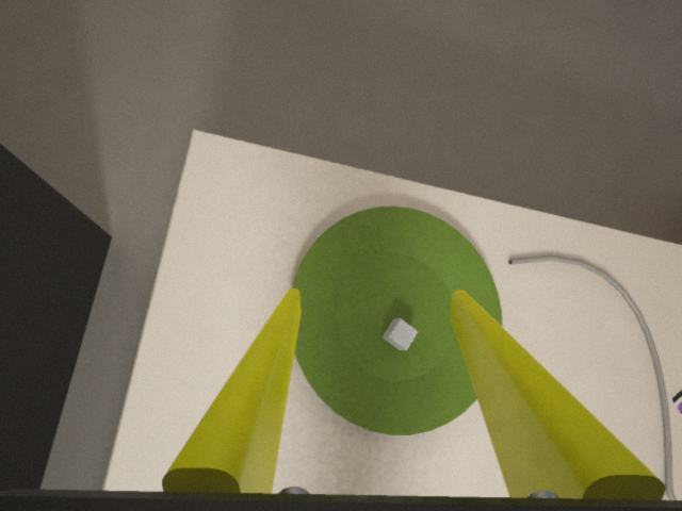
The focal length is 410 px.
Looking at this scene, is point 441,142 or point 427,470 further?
point 441,142

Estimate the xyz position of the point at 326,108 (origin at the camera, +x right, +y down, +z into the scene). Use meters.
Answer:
(-0.044, -0.447, 1.240)

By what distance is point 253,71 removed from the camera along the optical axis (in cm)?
120.8

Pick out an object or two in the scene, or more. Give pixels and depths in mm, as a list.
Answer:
- plate (375, 291): 422 mm
- cube (400, 334): 395 mm

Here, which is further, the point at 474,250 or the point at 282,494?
the point at 474,250

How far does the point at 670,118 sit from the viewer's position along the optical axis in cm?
158.0

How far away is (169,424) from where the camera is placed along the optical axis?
35.7cm

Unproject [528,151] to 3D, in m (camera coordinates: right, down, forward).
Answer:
(0.633, -0.352, 1.385)

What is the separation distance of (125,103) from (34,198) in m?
0.557

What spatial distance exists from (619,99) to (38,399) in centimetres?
199.4

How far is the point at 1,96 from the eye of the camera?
3.385 ft

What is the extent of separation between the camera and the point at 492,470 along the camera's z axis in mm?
415

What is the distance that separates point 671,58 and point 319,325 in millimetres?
2046

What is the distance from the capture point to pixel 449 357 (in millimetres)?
424

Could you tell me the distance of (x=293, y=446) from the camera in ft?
1.235

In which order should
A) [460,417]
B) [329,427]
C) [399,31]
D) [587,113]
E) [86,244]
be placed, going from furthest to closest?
1. [587,113]
2. [399,31]
3. [86,244]
4. [460,417]
5. [329,427]

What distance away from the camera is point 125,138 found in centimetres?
108.1

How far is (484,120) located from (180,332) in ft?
4.218
